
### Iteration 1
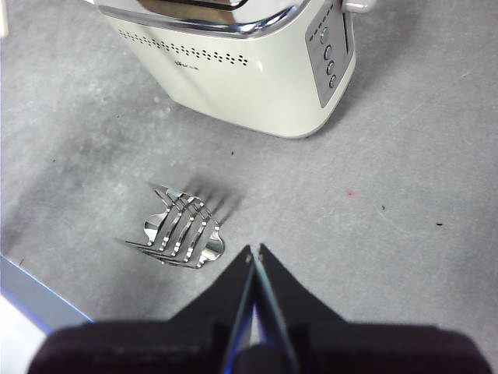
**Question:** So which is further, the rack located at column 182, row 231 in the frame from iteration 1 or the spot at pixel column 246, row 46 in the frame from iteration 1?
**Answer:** the rack located at column 182, row 231 in the frame from iteration 1


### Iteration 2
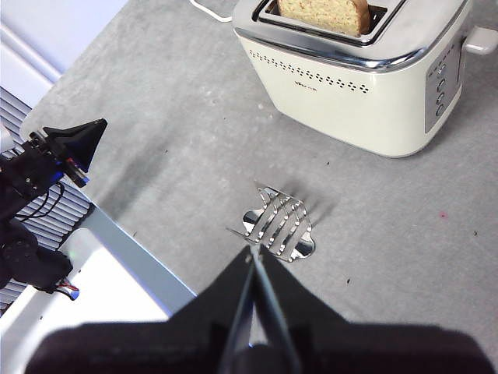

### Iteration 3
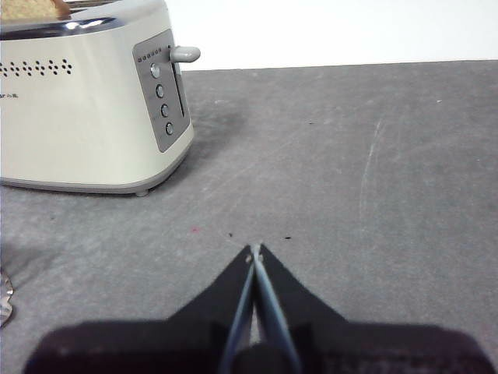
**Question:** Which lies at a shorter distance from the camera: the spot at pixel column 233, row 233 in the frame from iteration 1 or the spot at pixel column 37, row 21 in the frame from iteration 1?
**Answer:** the spot at pixel column 233, row 233 in the frame from iteration 1

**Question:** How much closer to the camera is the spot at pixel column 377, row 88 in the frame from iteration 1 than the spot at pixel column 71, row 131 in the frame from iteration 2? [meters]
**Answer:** 0.094 meters

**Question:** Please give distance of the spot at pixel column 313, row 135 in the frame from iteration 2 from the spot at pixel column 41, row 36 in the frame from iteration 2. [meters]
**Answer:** about 1.167 meters

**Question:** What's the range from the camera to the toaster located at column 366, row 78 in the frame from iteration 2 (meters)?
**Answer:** about 0.328 meters

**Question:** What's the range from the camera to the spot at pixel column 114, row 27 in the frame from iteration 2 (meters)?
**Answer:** about 0.889 meters

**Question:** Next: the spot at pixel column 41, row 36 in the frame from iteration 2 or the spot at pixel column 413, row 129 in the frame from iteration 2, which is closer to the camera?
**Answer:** the spot at pixel column 413, row 129 in the frame from iteration 2

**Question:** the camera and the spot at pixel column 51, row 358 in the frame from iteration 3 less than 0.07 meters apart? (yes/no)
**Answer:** yes

